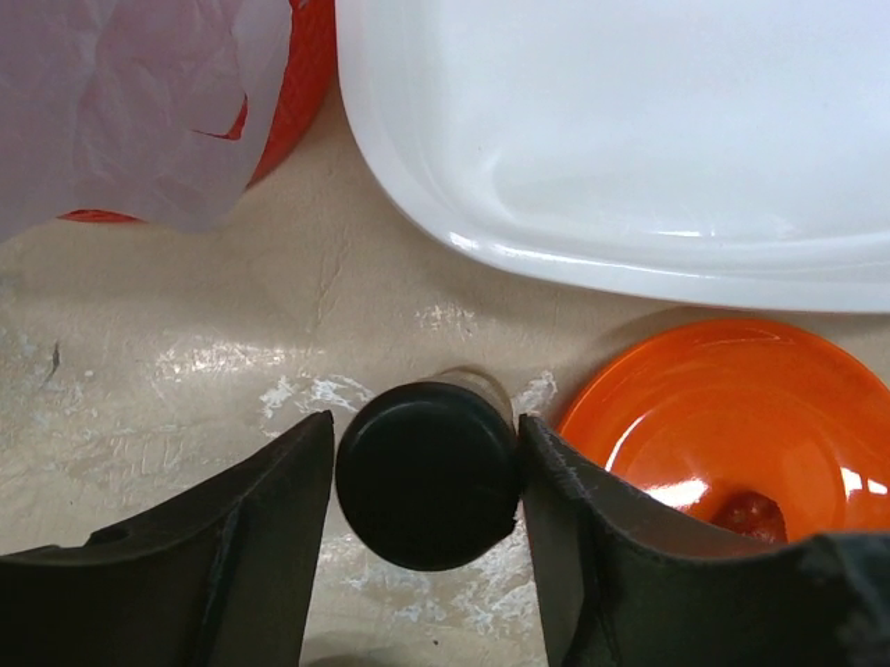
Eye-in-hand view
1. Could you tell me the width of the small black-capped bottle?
1.5 inches
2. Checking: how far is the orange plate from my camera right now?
8.3 inches
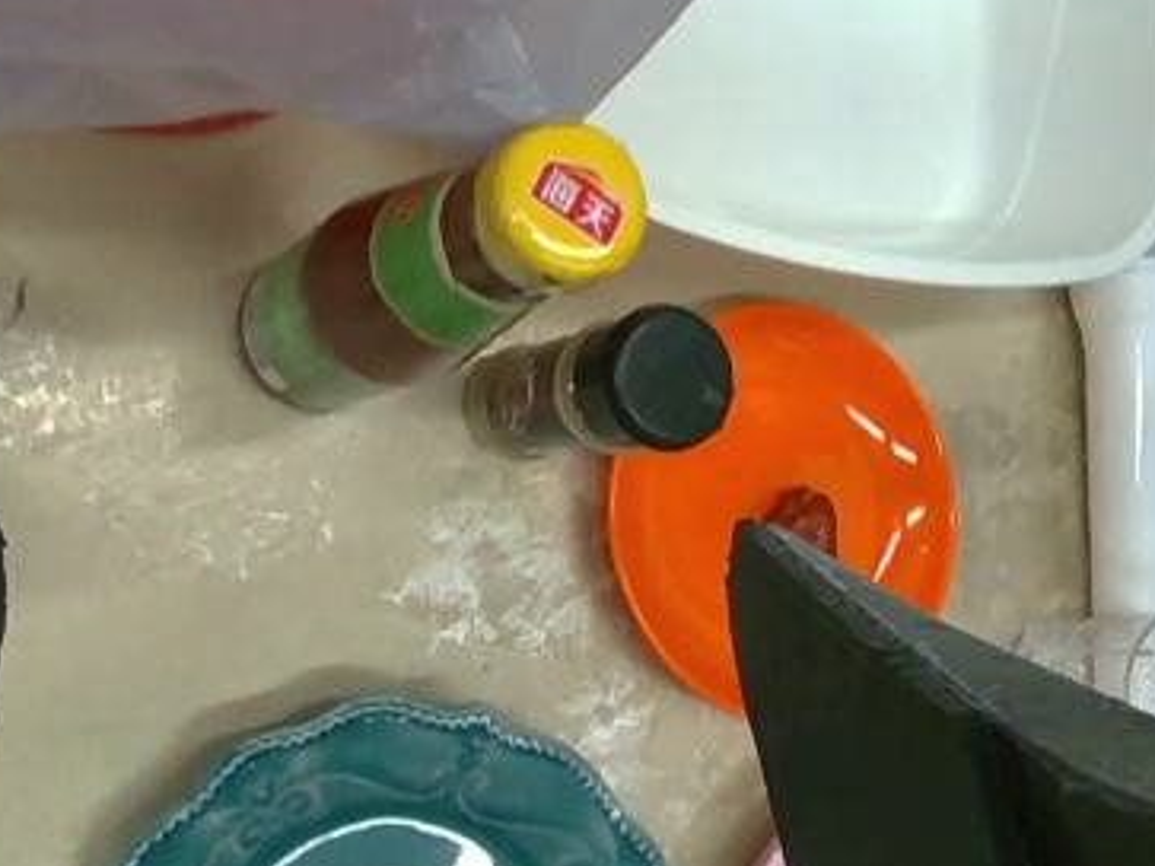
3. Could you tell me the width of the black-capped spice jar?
1.5 inches
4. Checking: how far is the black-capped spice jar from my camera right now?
13.3 inches
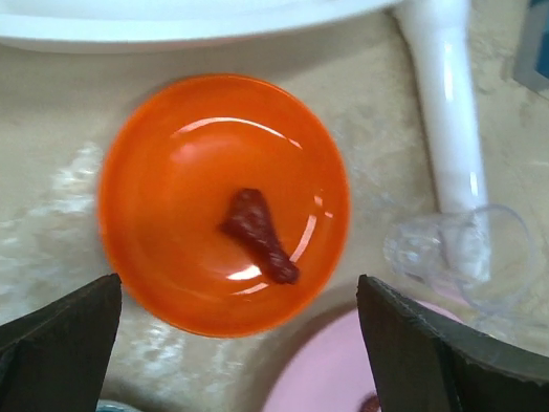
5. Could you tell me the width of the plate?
5.9 inches
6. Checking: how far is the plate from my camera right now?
9.6 inches
